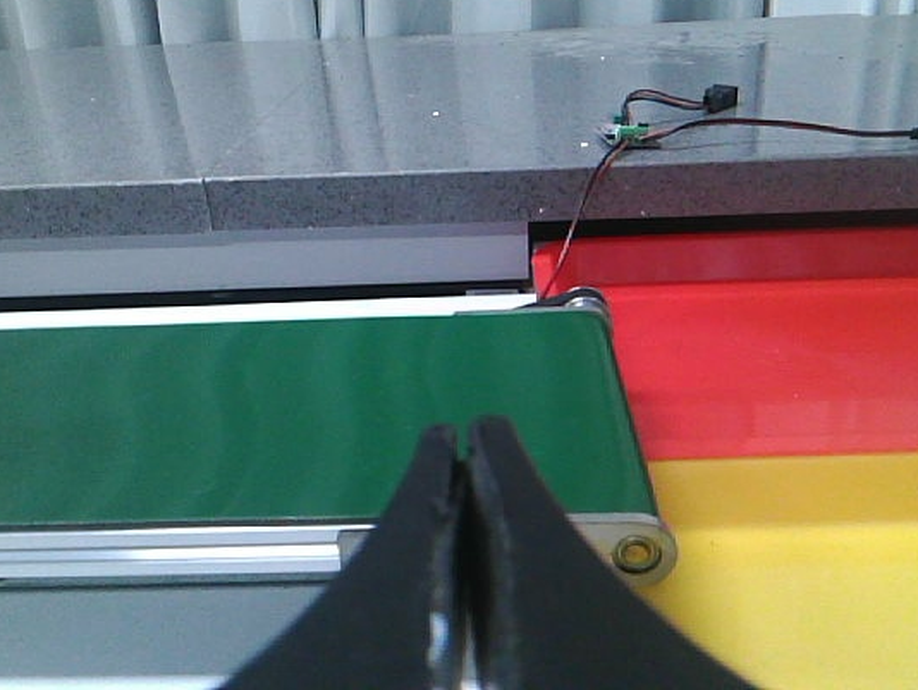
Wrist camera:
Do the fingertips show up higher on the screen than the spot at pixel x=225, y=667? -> Yes
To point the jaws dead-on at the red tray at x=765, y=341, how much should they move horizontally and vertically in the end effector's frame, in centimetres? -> 18.1 cm right and 15.8 cm down
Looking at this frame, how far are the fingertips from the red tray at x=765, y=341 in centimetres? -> ~43.9 cm
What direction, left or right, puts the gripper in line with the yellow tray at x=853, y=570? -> Right
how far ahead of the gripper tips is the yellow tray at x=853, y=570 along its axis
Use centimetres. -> ~18.4 cm
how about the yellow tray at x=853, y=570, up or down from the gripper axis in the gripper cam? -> Down
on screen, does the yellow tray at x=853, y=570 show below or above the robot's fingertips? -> Below
